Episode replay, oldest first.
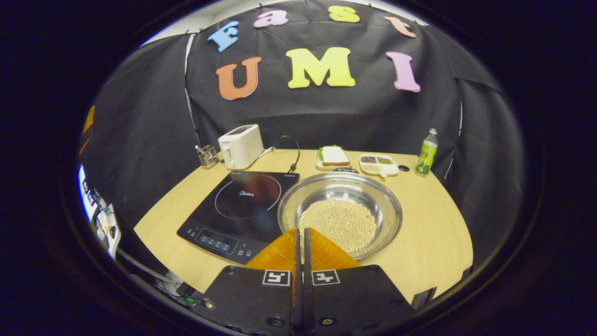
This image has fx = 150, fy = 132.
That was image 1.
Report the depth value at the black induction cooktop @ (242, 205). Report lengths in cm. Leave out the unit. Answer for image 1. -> 37
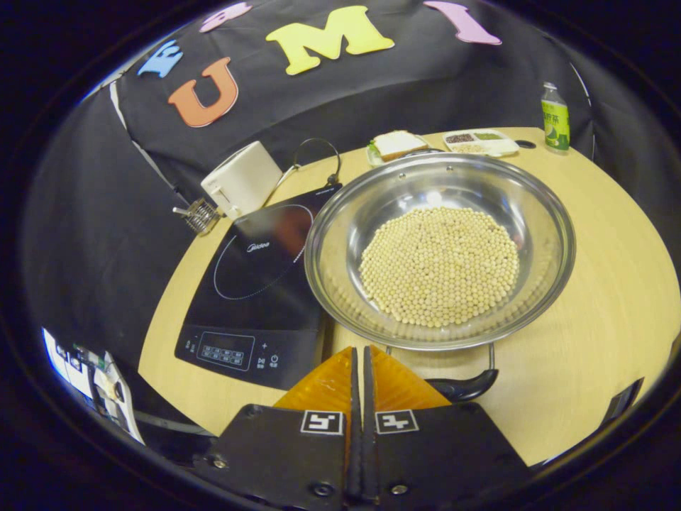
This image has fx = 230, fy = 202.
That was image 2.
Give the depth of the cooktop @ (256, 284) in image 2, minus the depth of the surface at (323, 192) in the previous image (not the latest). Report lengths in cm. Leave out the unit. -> -10
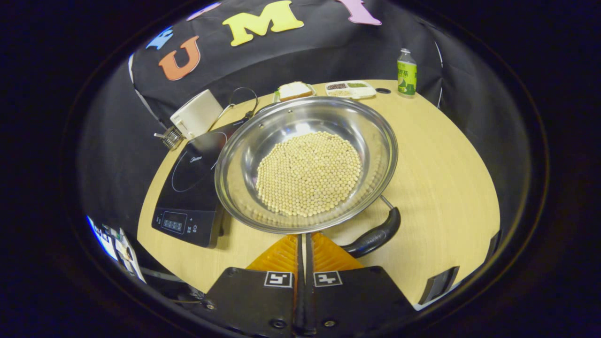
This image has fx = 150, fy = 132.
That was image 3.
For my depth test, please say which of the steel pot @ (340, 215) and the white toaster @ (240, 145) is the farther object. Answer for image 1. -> white toaster
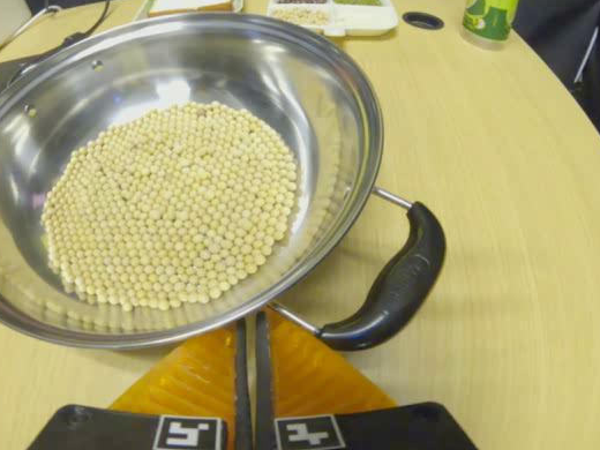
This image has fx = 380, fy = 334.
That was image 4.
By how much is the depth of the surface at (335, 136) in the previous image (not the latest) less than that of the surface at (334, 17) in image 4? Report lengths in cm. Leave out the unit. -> 14
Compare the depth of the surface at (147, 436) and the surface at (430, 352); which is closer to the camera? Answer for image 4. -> surface at (147, 436)
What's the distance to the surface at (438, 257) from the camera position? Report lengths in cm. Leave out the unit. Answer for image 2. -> 24
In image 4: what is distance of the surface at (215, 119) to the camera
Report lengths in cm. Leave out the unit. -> 24
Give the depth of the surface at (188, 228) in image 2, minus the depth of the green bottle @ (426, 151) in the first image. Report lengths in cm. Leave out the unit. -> 52
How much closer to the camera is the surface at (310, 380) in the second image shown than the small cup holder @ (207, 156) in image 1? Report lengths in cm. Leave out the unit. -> 54
